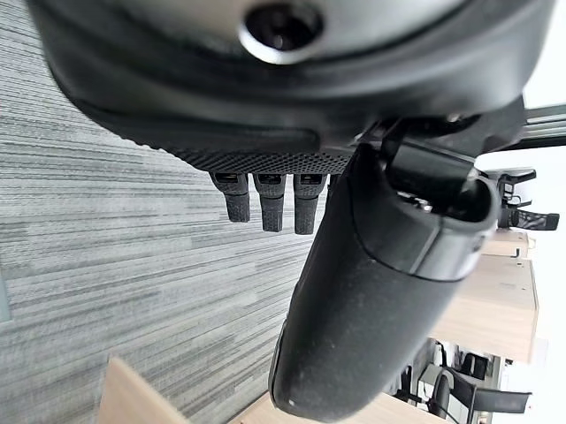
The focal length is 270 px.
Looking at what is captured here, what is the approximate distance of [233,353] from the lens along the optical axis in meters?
0.923

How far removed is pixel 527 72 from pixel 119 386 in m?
0.658

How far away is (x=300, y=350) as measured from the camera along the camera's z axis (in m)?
0.069

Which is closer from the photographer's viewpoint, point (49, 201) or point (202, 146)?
point (202, 146)

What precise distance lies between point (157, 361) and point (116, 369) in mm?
224

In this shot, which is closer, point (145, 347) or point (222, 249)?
point (145, 347)

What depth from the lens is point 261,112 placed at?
0.051 m

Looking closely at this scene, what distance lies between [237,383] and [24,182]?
84.2 centimetres

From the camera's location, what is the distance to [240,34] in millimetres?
41

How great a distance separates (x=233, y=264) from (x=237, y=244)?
69mm

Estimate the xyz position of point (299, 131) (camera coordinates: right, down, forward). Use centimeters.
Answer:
(0.1, -1.9, 5.6)

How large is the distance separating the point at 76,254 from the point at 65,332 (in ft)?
0.535

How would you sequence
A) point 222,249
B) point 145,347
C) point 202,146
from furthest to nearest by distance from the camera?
point 222,249 → point 145,347 → point 202,146

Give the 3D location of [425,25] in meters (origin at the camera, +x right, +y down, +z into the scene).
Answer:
(0.019, -0.028, 0.038)

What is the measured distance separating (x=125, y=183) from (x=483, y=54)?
0.735 metres

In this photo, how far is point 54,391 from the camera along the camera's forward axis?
544mm

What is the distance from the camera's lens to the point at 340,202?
5.8cm

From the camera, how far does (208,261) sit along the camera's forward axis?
2.683ft

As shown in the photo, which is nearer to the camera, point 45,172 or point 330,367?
point 330,367

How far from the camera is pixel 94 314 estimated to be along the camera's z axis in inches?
23.51

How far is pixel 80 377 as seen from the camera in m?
0.580

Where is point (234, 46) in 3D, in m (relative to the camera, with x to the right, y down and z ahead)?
(-0.010, -0.028, 0.043)

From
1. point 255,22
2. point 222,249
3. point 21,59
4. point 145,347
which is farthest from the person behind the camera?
point 222,249
